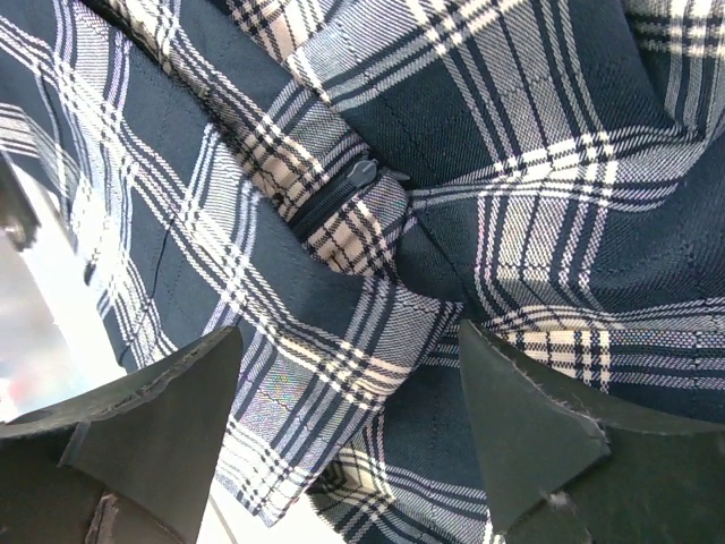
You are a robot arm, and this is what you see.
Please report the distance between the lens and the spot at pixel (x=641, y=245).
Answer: 109 mm
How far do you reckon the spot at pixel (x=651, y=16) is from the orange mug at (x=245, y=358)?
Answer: no orange mug visible
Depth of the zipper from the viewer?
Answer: 155 mm
